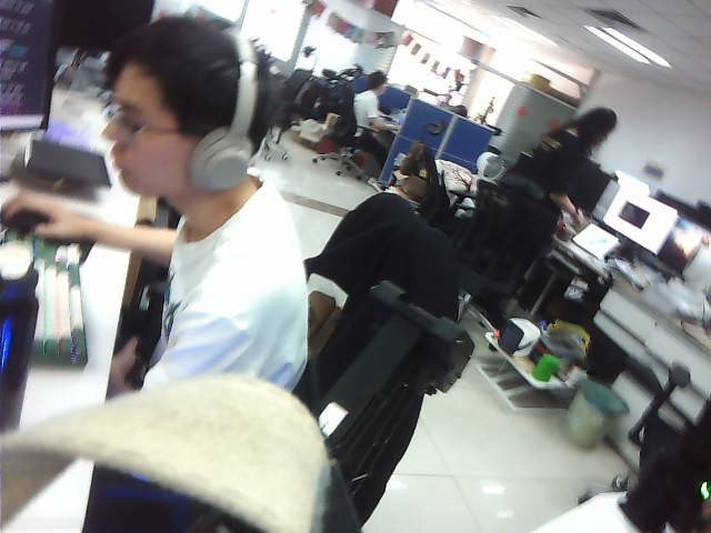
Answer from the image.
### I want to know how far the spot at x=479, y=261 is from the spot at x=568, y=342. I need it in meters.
0.96 metres

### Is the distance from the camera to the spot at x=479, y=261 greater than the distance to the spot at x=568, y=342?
yep

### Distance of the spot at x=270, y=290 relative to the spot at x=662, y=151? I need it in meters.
6.87 metres

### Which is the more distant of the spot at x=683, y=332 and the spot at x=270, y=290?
the spot at x=683, y=332

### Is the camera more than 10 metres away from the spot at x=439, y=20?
nope

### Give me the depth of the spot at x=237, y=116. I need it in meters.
0.73 metres

